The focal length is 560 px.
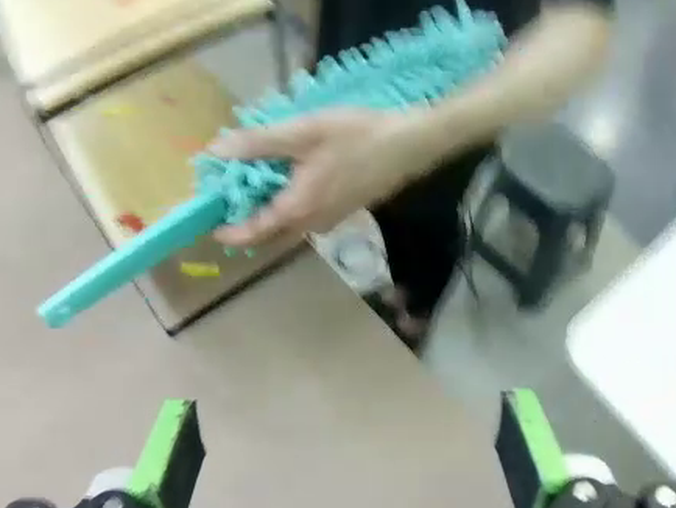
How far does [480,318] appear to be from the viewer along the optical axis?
5.202ft

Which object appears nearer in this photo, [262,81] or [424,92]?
[424,92]

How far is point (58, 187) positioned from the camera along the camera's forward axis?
2.592 feet

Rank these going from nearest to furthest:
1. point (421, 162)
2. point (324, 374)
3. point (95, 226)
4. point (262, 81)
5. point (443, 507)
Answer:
point (421, 162)
point (443, 507)
point (324, 374)
point (95, 226)
point (262, 81)

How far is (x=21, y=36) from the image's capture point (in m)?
0.433

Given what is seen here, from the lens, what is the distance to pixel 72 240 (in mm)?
727

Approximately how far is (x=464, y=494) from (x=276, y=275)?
33.4 cm

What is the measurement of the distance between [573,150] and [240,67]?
4.821 feet

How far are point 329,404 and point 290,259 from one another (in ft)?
0.634

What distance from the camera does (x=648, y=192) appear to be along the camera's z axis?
6.000 feet

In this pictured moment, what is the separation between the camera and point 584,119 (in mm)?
2065

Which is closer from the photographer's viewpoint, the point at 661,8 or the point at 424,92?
the point at 424,92

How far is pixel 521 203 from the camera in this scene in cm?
137.4

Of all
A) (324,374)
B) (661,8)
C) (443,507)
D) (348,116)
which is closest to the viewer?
(348,116)

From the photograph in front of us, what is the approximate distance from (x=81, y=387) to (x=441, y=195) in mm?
611

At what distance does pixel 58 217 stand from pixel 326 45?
473 mm

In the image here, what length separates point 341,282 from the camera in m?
0.664

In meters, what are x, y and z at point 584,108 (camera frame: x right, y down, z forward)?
(1.016, -0.588, 2.101)

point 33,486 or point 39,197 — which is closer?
point 33,486

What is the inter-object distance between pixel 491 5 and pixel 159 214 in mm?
445

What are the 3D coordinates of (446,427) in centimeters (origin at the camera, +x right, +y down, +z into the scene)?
(11.2, 17.9, 55.4)

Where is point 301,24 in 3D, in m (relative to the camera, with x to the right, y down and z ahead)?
(-0.164, -1.059, 2.442)

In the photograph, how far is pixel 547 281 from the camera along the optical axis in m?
1.442
